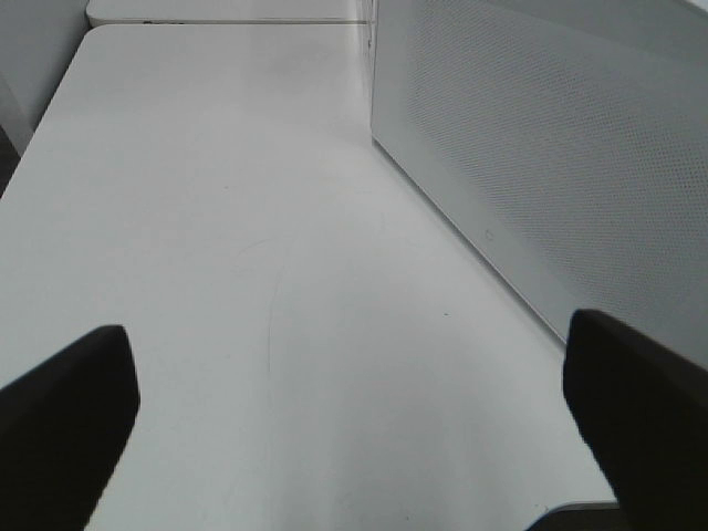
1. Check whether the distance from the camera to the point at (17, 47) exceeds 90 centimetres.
no
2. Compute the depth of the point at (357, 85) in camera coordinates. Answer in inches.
Around 24.4 inches.
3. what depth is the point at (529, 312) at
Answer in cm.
Close to 42.5 centimetres.
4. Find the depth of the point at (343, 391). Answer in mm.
Roughly 380 millimetres.
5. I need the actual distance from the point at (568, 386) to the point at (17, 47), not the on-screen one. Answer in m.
0.630 metres or so.
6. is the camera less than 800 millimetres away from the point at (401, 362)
yes
